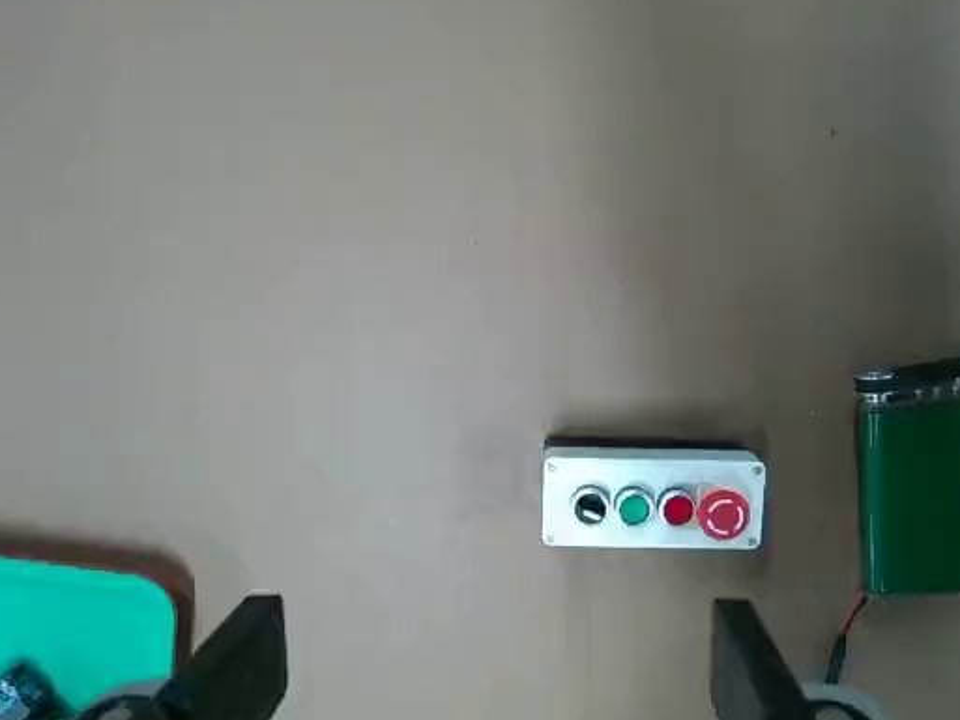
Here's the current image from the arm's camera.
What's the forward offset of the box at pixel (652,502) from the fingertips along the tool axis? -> Approx. 386 millimeters.
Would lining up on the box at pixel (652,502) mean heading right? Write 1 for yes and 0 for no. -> 1
